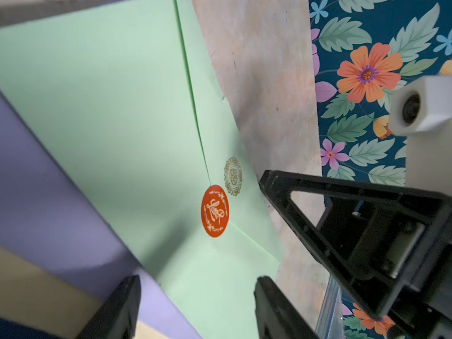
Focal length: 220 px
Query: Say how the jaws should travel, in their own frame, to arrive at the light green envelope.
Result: 4.1 cm to the left, 6.3 cm up, 2.6 cm forward.
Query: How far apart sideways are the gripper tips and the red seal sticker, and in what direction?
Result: 0.9 cm to the right.
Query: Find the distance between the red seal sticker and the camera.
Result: 14.8 cm.
